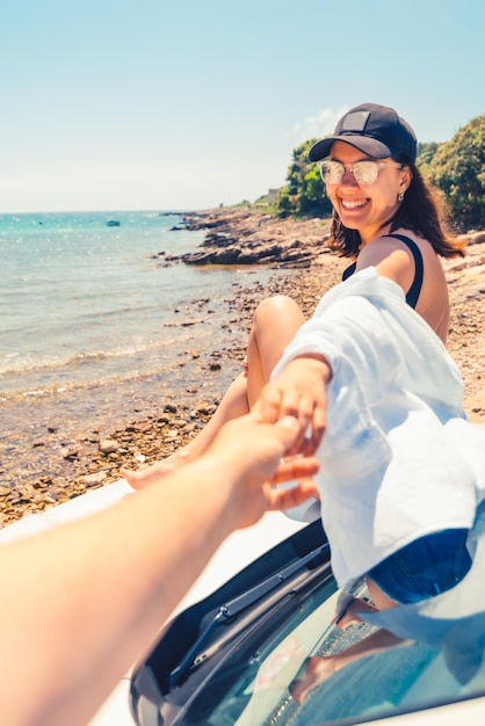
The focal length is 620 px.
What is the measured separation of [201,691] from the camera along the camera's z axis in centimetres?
139

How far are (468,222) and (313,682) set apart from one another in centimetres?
2282

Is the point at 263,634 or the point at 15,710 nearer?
the point at 15,710

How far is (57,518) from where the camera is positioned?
2020 mm

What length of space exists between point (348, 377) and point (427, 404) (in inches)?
14.1

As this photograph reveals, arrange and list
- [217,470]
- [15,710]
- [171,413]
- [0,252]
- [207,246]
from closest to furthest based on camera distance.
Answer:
[15,710], [217,470], [171,413], [207,246], [0,252]

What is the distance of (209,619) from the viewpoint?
162cm

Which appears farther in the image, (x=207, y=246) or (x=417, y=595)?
(x=207, y=246)

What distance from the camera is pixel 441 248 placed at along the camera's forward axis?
2361 mm

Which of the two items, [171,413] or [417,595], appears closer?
[417,595]

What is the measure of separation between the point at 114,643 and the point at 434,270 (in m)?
1.79

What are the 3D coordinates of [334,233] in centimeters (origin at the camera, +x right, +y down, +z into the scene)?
(44, -61, 295)

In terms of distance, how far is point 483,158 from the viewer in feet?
74.0

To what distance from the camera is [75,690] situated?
2.31 ft

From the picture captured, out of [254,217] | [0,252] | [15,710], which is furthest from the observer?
[254,217]

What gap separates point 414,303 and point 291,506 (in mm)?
1314

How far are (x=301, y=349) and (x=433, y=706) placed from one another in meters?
0.70

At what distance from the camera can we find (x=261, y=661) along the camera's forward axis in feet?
4.92

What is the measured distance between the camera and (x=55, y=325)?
11.9 metres

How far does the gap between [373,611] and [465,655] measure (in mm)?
248

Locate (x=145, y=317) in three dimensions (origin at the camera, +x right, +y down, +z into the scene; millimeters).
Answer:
(-1957, -926, 12617)

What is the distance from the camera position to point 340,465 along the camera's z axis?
1.24 meters

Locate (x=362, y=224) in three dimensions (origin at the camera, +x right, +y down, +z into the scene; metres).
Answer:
(0.47, -0.54, 2.43)
